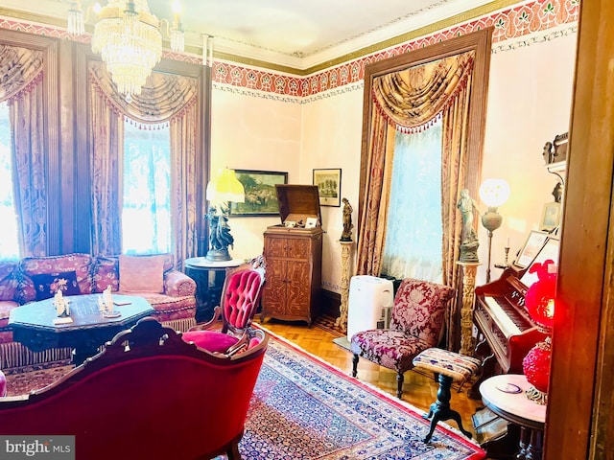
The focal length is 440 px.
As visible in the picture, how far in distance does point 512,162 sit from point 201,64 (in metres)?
3.85

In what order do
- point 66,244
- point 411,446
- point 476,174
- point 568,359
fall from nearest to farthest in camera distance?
1. point 568,359
2. point 411,446
3. point 476,174
4. point 66,244

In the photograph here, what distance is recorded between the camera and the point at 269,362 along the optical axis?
13.8 feet

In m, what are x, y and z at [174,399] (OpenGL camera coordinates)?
(-0.57, -0.72, -1.87)

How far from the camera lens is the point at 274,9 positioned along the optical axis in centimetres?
454

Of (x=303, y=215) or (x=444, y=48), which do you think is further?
(x=303, y=215)

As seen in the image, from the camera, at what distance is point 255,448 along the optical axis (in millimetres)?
2777

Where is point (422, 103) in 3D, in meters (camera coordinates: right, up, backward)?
(1.21, 1.33, -4.58)

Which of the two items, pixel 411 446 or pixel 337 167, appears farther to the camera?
pixel 337 167

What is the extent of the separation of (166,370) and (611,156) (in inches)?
66.3

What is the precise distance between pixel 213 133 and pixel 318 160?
58.2 inches

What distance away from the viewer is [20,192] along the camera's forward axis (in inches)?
180

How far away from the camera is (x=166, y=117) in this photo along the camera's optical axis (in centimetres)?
527

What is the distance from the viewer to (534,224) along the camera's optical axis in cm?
364

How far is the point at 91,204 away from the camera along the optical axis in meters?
4.92

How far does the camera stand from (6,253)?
4605 mm

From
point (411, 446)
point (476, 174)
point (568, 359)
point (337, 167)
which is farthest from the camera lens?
point (337, 167)

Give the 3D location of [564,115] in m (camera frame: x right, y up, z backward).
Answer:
(2.01, 0.90, -3.42)

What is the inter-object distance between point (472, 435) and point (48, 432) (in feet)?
8.62

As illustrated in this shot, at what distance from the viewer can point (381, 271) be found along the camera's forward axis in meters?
5.23

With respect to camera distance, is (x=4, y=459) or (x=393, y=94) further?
(x=393, y=94)

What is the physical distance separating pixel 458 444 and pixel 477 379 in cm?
101

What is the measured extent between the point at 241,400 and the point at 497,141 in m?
3.17
